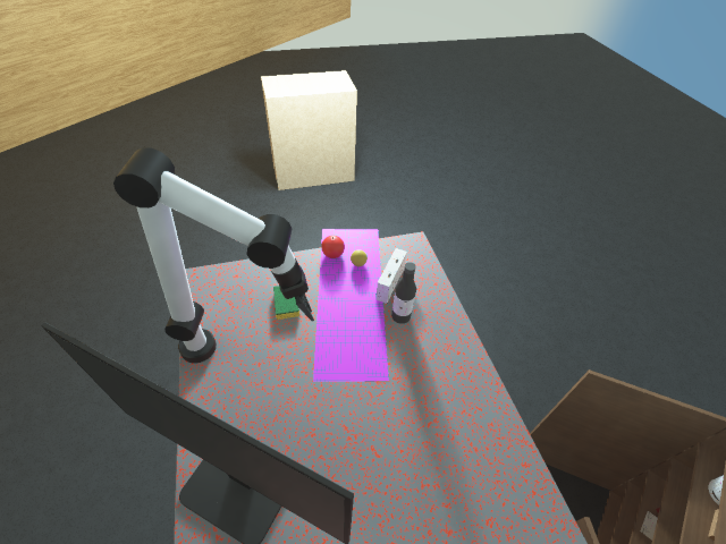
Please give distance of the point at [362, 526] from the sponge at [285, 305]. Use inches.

24.6

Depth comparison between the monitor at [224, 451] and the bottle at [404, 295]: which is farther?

bottle

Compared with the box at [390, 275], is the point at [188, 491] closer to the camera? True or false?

True.

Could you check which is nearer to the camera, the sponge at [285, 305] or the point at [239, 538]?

point at [239, 538]

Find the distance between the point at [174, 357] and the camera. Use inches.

84.7

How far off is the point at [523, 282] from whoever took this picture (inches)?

102.3

